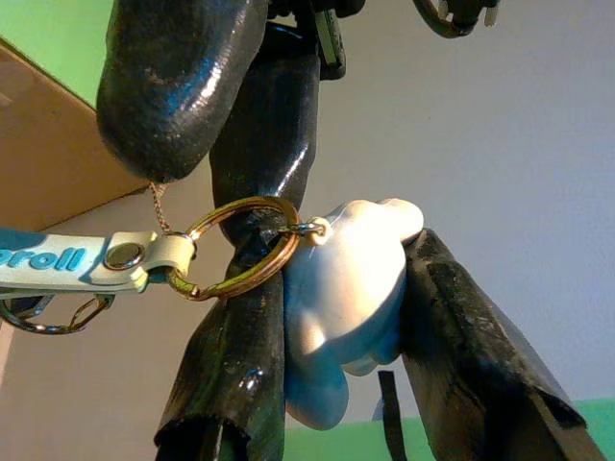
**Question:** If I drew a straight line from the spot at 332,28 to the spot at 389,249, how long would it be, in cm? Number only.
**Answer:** 8.9

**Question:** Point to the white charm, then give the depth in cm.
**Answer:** 342,288, 7.3 centimetres

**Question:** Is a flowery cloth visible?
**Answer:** no

